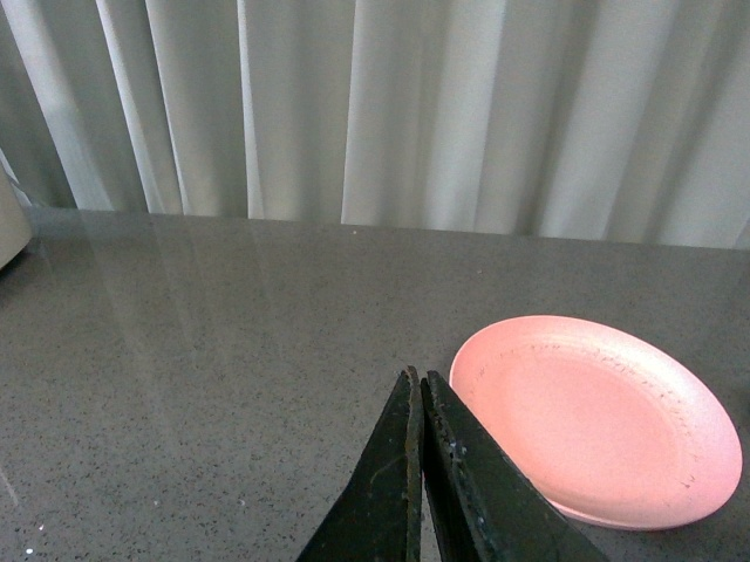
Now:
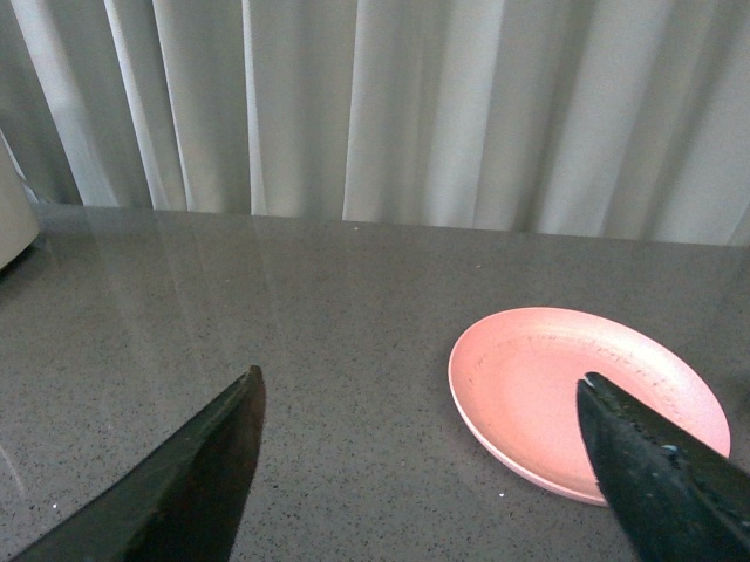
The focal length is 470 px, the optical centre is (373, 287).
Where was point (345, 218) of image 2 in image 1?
[343, 222]
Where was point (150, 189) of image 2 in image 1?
[145, 192]
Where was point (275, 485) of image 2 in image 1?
[271, 504]
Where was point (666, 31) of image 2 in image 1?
[671, 30]
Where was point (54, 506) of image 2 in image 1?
[40, 528]
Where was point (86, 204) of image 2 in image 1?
[80, 207]
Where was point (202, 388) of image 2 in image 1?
[196, 400]
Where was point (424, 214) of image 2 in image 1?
[424, 218]
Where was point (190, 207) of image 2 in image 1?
[186, 211]
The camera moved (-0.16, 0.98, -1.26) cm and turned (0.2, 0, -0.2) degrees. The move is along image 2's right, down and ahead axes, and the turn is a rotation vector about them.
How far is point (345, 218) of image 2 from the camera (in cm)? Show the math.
Match in image 1: (343, 222)
Lens distortion: small
Without the rotation = (343, 222) rotated by (-0.2, 0, 0.2) degrees = (343, 224)
Parallax in y = 224 − 218 = 6 px, too small to triangulate
Depth by eye ≈ 76.5 cm
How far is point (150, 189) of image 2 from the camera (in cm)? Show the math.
Match in image 1: (145, 192)
Lens distortion: small
Without the rotation = (145, 192) rotated by (-0.2, 0, 0.2) degrees = (145, 193)
Parallax in x = 145 − 150 = -5 px, too small to triangulate
Depth by eye ≈ 78.0 cm
